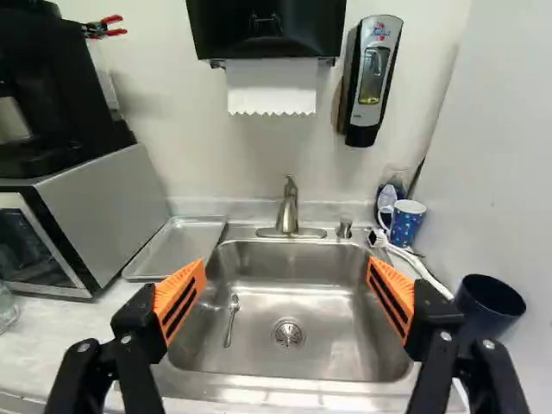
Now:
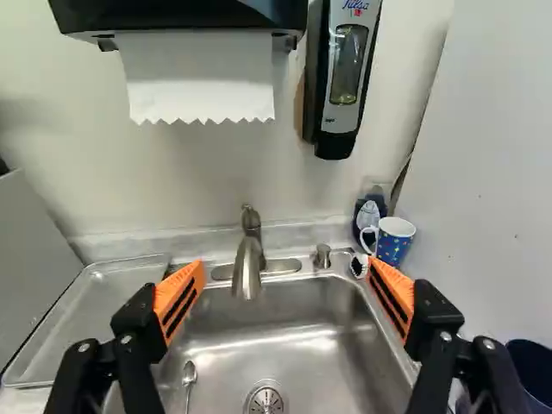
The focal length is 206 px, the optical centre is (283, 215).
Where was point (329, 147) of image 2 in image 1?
[356, 137]
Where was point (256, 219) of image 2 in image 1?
[295, 190]
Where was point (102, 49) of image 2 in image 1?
[212, 67]
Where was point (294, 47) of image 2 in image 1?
[333, 65]
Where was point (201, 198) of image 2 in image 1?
[255, 174]
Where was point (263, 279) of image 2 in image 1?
[295, 240]
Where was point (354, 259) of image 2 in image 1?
[372, 232]
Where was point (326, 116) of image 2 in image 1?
[354, 113]
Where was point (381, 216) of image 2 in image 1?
[398, 198]
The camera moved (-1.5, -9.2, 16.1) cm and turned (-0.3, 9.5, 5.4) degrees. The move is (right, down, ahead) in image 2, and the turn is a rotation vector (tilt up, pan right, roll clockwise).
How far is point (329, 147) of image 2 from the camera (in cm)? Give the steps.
In image 1: (356, 137)
Lens distortion: small
Without the rotation = (356, 137) rotated by (0.3, -9.5, -5.4) degrees = (312, 134)
Parallax in x = 312 - 329 = -17 px
Pixels from centre = 312 - 283 = 29 px
Depth = (focal length * move right - pixels from centre * move ahead) / parallax = (206 * (-1.5) - 29 * 16.1) / (-17) = (-309 - 466.9) / (-17) = -775.9 / (-17) = 45.6 cm
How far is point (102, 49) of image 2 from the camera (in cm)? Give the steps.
In image 1: (212, 67)
Lens distortion: too large to triangulate
Depth ~ 29.2 cm
